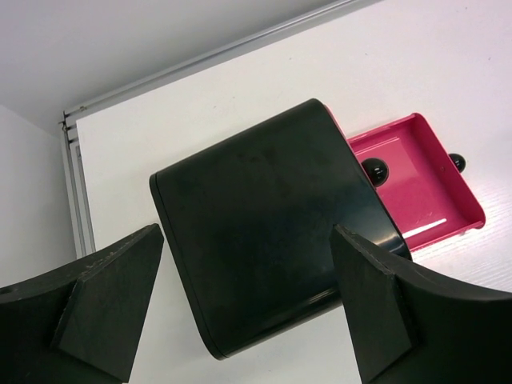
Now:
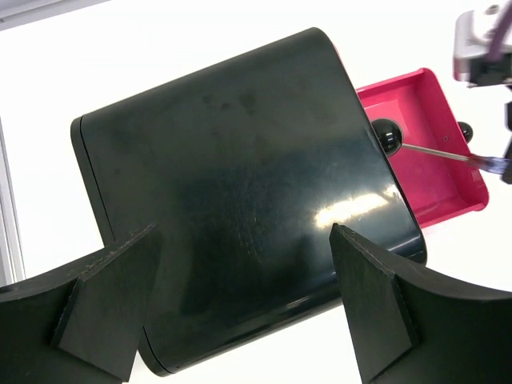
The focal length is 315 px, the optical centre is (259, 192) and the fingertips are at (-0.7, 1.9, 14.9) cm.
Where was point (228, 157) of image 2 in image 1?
[257, 194]
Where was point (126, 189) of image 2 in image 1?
[188, 220]
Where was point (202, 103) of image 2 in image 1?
[237, 158]
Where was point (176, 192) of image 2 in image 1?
[222, 221]
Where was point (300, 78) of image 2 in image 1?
[305, 135]
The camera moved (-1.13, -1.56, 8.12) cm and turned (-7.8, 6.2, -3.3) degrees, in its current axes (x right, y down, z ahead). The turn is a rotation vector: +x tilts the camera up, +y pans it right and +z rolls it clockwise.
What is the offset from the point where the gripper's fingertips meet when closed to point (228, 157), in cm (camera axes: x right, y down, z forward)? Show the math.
Same point in image 1: (257, 194)
Lens distortion: small
With the camera's turn undone = (257, 194) rotated by (7.8, -6.2, 3.3) degrees = (224, 150)
Disparity in y = 150 − 157 = -7 px, too small to triangulate
Estimated depth ≈ 20.4 cm
Right of the camera = (x − centre x) × depth ÷ focal length = (228 − 259) × 20.4 ÷ 315 = -2.0 cm
Down from the camera = (y − centre y) × depth ÷ focal length = (157 − 192) × 20.4 ÷ 315 = -2.3 cm
Offset = (right, down, depth) − fingertips = (-2.0, -2.3, 20.4) − (-0.7, 1.9, 14.9) = (-1.3, -4.2, 5.5) cm
Is that point where the fingertips would close? no
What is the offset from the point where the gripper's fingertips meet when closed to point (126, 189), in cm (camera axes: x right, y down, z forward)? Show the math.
Same point in image 1: (188, 220)
Lens distortion: small
With the camera's turn undone = (188, 220) rotated by (7.8, -6.2, 3.3) degrees = (151, 172)
Disparity in x = 151 − 126 = 25 px
Pixels from centre = 151 − 259 = -108 px
Depth = (focal length × move right − pixels from centre × move ahead) ÷ disparity = (315 × (-1.13) − (-108) × 8.12) ÷ 25 = (-355.95 − (-876.96)) ÷ 25 = 521.01 ÷ 25 = 20.8 cm
Right of the camera = (x − centre x) × depth ÷ focal length = (126 − 259) × 20.8 ÷ 315 = -8.8 cm
Down from the camera = (y − centre y) × depth ÷ focal length = (189 − 192) × 20.8 ÷ 315 = -0.2 cm
Offset = (right, down, depth) − fingertips = (-8.8, -0.2, 20.8) − (-0.7, 1.9, 14.9) = (-8.1, -2.1, 5.9) cm
Is that point where the fingertips would close? no
